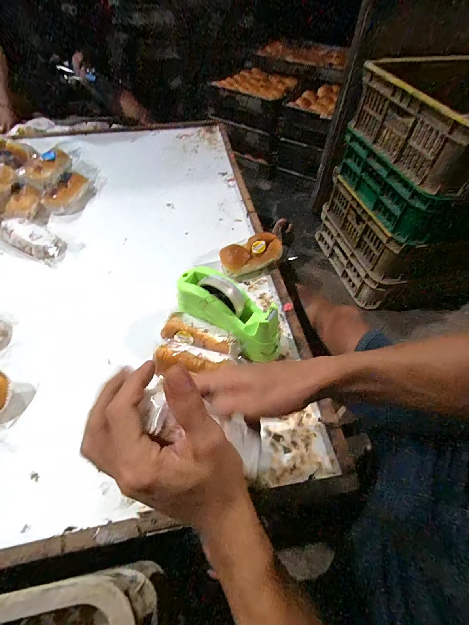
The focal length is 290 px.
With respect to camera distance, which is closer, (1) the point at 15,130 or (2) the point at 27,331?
(2) the point at 27,331

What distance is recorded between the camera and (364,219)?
2.832 ft

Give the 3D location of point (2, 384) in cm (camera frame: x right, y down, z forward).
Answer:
(-35.8, 11.2, 44.3)

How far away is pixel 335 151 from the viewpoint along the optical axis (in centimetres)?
100.6

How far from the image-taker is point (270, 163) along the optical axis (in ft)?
3.995

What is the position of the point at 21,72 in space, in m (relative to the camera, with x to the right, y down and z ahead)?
(-1.048, -1.184, 1.412)

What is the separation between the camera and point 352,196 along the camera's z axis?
0.909m

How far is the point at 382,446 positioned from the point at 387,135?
0.746m

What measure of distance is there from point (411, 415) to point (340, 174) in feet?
2.768

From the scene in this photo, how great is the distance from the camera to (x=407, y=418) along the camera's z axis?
0.424m

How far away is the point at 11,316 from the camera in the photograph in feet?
1.808

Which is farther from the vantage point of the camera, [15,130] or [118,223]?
[15,130]

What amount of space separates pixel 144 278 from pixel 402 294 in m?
0.762

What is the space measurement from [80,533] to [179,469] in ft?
0.927

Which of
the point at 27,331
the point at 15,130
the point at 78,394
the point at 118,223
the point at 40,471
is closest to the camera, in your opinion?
the point at 40,471

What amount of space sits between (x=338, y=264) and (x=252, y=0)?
0.766 meters

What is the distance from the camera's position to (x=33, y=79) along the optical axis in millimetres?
1440

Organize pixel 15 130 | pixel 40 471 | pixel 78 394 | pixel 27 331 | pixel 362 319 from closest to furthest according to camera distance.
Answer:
pixel 40 471
pixel 78 394
pixel 27 331
pixel 362 319
pixel 15 130

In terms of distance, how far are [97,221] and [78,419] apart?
526mm

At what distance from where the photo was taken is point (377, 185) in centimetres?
78.3

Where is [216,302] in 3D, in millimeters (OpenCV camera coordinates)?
(-29, -16, 469)

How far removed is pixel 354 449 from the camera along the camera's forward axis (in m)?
0.431

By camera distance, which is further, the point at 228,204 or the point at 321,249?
the point at 321,249
